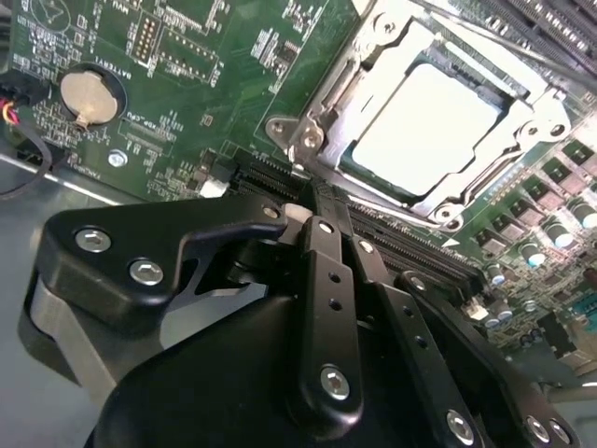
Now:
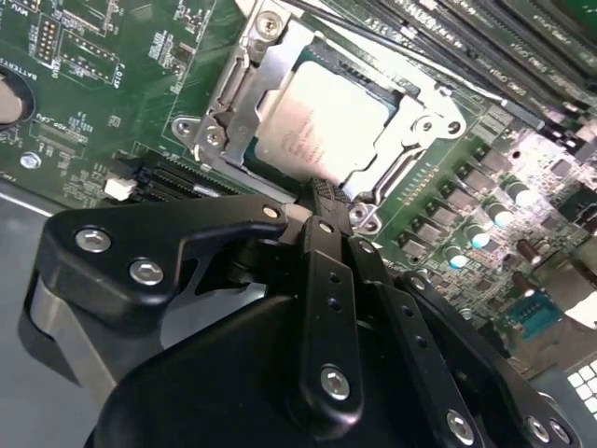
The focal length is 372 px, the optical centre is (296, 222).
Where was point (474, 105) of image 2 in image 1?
[583, 107]
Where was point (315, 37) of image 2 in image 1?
[435, 40]
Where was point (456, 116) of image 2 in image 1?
[562, 119]
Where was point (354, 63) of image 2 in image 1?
[466, 65]
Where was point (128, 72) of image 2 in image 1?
[226, 71]
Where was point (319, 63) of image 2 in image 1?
[434, 65]
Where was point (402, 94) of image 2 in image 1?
[513, 98]
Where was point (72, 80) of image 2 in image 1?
[167, 79]
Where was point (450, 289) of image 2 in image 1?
[518, 283]
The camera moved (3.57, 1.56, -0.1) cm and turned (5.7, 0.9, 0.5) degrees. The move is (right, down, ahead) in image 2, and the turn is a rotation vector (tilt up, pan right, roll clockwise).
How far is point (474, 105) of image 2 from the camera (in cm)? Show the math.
In image 1: (583, 107)
Lens distortion: small
Without the rotation = (583, 107) rotated by (-5.7, -0.9, -0.5) degrees = (566, 145)
Shift in x = 566 - 474 = 92 px
Pixels from centre = 566 - 296 = 270 px
Depth = (focal length * move right - pixels from centre * move ahead) / shift = (372 * 3.57 - 270 * (-0.1)) / 92 = (1328.04 - (-27)) / 92 = 1355.04 / 92 = 14.7 cm
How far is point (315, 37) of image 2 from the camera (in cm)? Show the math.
In image 1: (435, 40)
Lens distortion: small
Without the rotation = (435, 40) rotated by (-5.7, -0.9, -0.5) degrees = (421, 84)
Shift in x = 421 - 315 = 106 px
Pixels from centre = 421 - 296 = 125 px
Depth = (focal length * move right - pixels from centre * move ahead) / shift = (372 * 3.57 - 125 * (-0.1)) / 106 = (1328.04 - (-12.5)) / 106 = 1340.54 / 106 = 12.6 cm
